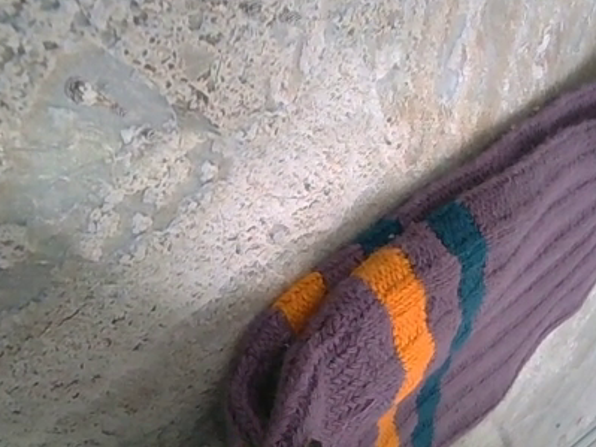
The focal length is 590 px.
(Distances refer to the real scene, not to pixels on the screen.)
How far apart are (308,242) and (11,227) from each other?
0.164 feet

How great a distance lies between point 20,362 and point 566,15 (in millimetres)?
126

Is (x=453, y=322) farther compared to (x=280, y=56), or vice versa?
(x=453, y=322)

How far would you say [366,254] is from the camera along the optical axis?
0.104 metres

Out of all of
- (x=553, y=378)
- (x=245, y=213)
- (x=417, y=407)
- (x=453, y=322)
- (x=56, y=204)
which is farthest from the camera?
(x=553, y=378)

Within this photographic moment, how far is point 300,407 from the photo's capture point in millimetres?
90

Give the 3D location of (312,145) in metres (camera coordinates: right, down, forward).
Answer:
(0.002, -0.012, 0.090)

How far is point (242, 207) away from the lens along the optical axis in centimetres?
8.4

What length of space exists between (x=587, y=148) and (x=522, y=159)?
0.023 metres

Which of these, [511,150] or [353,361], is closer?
[353,361]

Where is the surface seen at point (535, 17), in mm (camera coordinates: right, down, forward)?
(47, -41, 121)

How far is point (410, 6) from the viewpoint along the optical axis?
0.304 ft

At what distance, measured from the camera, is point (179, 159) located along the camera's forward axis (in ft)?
0.239

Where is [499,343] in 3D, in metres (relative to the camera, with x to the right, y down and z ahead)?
(0.054, 0.032, 0.158)

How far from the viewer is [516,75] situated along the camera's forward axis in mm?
125

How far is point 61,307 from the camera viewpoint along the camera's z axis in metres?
0.069

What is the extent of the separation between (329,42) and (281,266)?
35 millimetres

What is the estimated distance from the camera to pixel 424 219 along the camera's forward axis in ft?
0.360

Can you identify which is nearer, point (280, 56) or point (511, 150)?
point (280, 56)

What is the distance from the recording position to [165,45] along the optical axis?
0.065 metres

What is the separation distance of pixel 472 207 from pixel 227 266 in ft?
0.172

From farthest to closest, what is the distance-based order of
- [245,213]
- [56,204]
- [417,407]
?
[417,407]
[245,213]
[56,204]

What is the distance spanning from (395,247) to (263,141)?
0.112 ft
